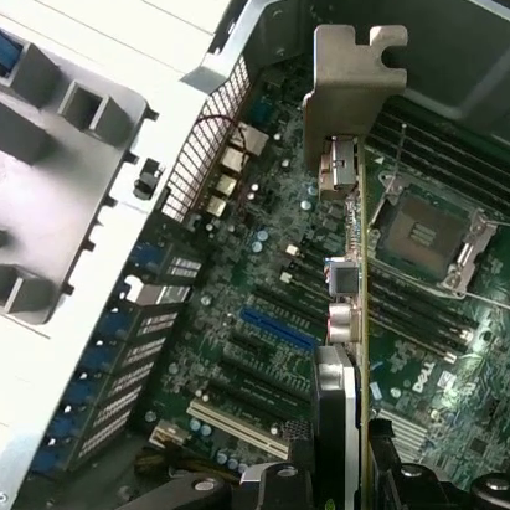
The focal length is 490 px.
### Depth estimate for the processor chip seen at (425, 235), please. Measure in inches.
Its depth is about 15 in.

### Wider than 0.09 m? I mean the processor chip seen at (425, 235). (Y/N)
N

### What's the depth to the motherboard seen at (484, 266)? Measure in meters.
Depth: 0.39 m.

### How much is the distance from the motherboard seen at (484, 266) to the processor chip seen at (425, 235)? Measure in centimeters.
roughly 5 cm

